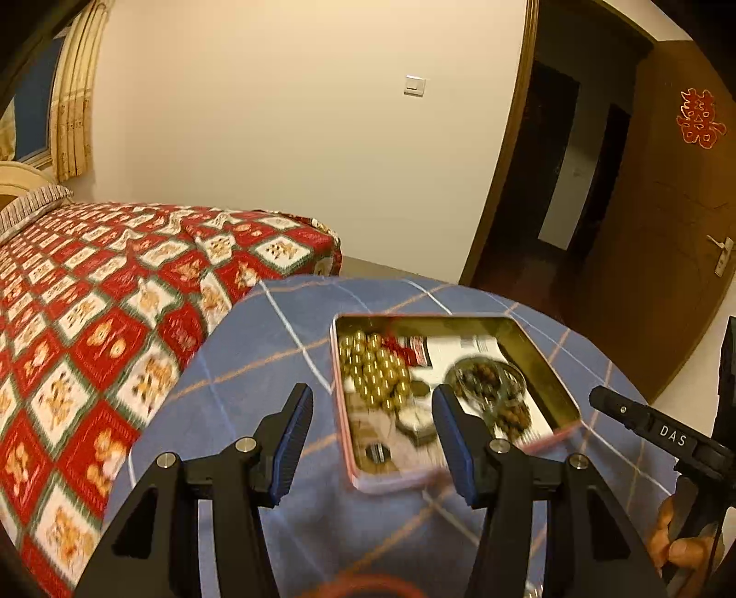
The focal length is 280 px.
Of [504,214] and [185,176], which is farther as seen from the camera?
[504,214]

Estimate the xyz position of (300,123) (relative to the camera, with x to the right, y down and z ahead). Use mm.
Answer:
(-343, -949, 1118)

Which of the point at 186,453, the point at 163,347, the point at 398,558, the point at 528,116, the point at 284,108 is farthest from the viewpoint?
the point at 528,116

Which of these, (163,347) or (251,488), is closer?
(251,488)

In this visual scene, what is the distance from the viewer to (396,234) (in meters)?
1.39

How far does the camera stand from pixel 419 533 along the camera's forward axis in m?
0.15

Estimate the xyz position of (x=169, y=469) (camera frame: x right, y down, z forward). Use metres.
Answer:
(-0.058, 0.044, 0.057)

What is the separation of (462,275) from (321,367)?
1348mm

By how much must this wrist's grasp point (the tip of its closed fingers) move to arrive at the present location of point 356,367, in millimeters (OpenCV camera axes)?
(-12, 9, 113)

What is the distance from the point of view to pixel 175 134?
1.18 m

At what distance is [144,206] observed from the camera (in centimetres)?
57.5

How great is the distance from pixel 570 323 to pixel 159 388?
6.456ft

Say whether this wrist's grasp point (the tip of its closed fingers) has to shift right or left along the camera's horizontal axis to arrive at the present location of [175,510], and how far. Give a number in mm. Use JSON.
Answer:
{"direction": "left", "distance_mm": 49}

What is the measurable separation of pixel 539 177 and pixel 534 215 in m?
0.43

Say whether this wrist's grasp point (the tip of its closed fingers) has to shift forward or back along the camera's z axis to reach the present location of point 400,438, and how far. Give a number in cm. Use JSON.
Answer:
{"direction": "forward", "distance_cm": 7.7}

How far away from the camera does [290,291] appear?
0.32m

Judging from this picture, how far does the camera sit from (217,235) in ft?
1.36

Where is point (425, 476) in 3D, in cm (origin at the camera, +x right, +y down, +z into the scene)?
(3.2, 9.3, 14.4)

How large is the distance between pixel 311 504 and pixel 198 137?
6.105 ft

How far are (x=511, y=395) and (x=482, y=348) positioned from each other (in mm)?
89

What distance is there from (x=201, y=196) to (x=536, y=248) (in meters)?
3.23

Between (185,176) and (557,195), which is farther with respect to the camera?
(557,195)

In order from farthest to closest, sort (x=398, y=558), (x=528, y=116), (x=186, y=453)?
(x=528, y=116) > (x=186, y=453) > (x=398, y=558)

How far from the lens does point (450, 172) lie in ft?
3.79

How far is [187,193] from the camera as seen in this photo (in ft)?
4.65

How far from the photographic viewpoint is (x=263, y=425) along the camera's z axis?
0.09 metres

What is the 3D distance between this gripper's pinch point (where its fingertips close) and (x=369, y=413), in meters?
0.10
